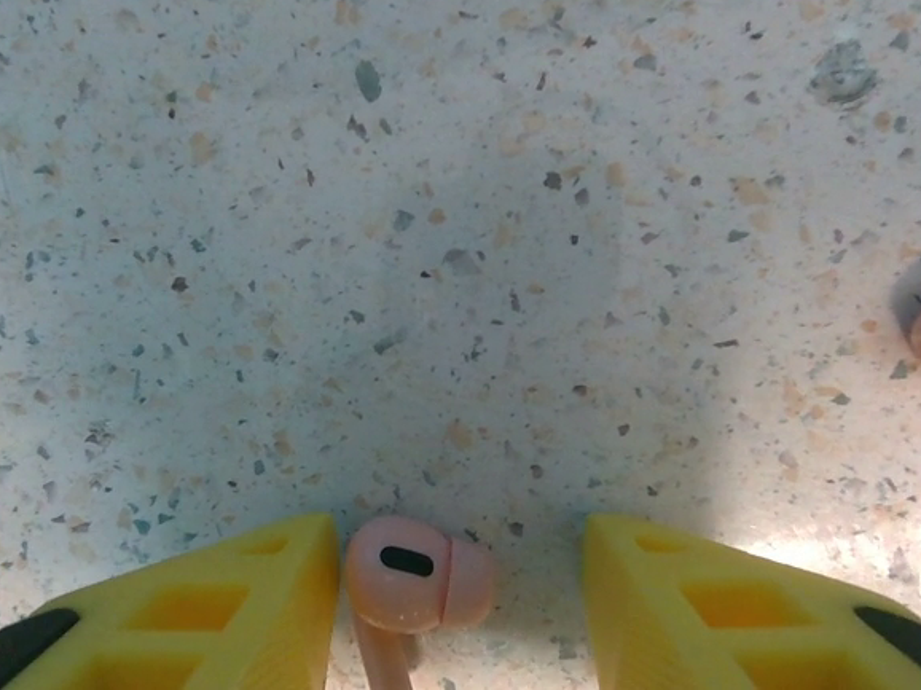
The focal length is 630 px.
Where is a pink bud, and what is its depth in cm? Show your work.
Location: (400, 576)
Edges: (349, 602), (491, 602)
Apparent span = 491 - 349 = 142 px
True span: about 2.0 cm
Depth = focal length * true span / apparent span = 630 * 2.0 / 142 = 8.9 cm
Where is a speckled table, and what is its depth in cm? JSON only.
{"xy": [448, 164], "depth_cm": 8.8}
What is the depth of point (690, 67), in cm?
8.3
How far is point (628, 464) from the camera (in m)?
0.090
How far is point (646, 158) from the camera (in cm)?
8.5
